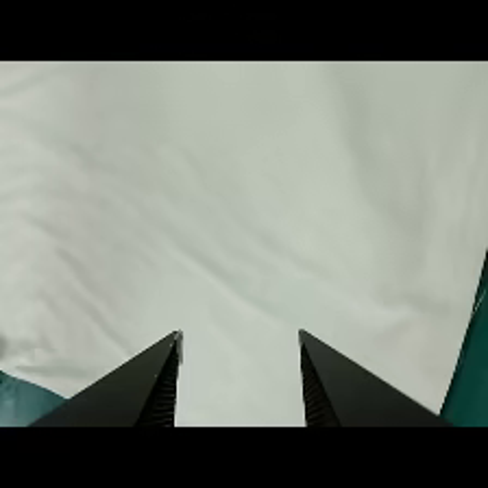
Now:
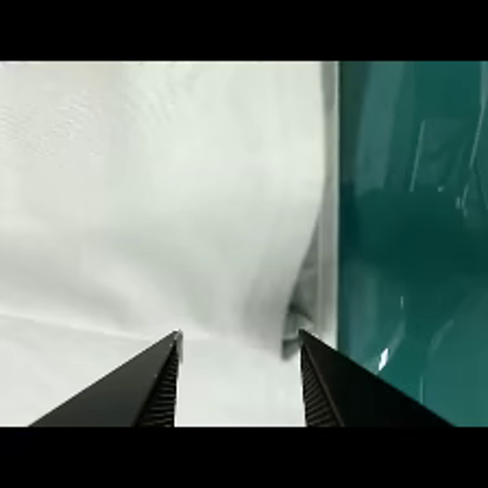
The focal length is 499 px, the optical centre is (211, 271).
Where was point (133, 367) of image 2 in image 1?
on the gripper
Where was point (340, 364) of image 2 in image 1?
on the gripper
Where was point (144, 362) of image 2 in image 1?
on the gripper
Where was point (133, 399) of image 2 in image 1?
on the gripper
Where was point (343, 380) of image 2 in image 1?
on the gripper
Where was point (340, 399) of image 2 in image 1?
on the gripper
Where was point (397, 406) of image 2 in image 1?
on the gripper
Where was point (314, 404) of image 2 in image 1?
on the gripper
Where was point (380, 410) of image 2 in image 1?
on the gripper
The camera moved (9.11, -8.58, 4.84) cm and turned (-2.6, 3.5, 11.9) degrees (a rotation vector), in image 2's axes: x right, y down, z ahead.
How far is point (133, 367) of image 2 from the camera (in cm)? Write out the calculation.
Match in image 1: it moves with the camera, so can't triangulate
Depth ≈ 13.6 cm
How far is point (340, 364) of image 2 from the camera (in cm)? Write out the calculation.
Match in image 1: it moves with the camera, so can't triangulate
Depth ≈ 13.4 cm
